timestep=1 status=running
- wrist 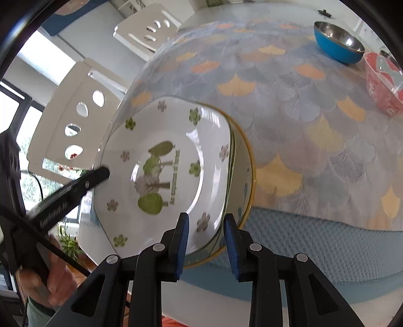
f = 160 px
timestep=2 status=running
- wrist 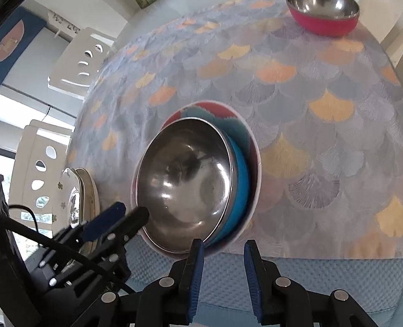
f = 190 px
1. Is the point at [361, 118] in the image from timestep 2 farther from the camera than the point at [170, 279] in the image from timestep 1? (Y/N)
Y
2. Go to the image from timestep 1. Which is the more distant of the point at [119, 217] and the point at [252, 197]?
The point at [119, 217]
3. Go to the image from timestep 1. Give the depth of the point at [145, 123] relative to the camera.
~18.6 centimetres
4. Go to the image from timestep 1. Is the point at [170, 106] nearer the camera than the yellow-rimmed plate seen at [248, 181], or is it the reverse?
The yellow-rimmed plate seen at [248, 181]
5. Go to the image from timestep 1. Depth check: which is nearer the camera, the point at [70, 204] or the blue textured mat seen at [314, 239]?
The point at [70, 204]
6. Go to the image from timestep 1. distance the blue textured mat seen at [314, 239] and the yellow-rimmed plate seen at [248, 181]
~9.9 centimetres
